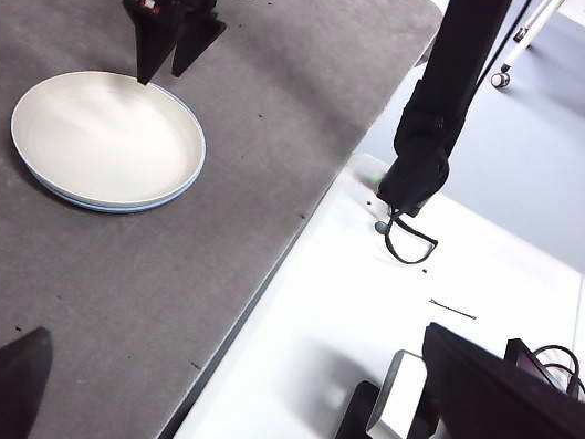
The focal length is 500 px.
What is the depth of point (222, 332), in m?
0.485
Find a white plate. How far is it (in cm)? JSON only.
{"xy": [112, 143], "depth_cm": 57.4}
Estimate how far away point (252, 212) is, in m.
0.576
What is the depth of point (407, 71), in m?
0.805
